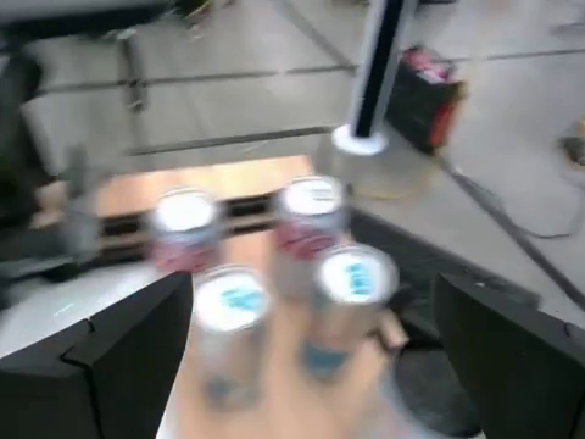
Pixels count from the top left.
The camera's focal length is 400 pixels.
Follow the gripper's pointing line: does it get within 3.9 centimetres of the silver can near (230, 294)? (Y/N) N
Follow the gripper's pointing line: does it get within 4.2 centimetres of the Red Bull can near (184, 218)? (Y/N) N
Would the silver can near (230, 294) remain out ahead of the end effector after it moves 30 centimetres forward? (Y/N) N
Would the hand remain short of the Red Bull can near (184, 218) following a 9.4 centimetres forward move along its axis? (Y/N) Y
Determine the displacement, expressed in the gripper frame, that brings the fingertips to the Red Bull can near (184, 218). 8.7 centimetres to the left, 5.6 centimetres down and 20.6 centimetres forward
